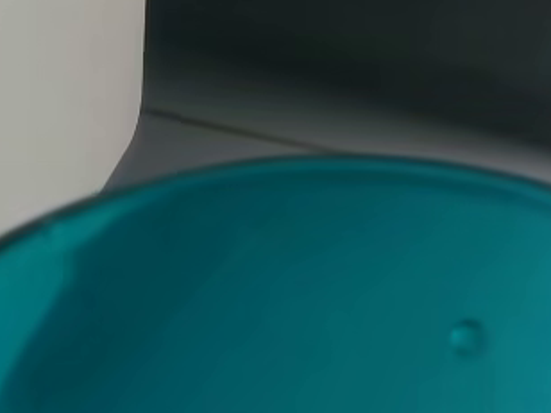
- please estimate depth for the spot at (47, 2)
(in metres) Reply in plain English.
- In this image, the depth of the spot at (47, 2) is roughly 0.499 m.
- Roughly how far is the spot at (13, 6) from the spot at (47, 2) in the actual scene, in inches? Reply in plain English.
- Between the spot at (13, 6) and the spot at (47, 2), the distance is 1.4 in.
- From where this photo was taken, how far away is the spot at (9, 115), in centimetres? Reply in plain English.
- The spot at (9, 115) has a depth from the camera of 48.0 cm.
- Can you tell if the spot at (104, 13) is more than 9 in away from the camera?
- Yes
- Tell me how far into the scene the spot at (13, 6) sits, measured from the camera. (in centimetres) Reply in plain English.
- The spot at (13, 6) appears at a camera distance of 46.6 cm.
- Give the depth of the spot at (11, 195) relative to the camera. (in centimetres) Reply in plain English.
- Measured from the camera, the spot at (11, 195) is 49.4 cm away.
